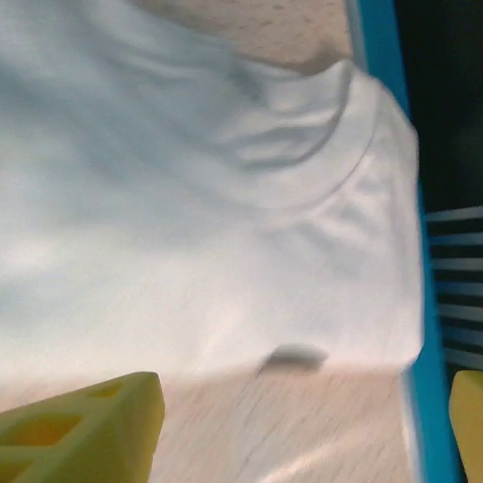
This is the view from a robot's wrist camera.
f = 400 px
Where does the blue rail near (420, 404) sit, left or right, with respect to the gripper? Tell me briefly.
Right, no doubt.

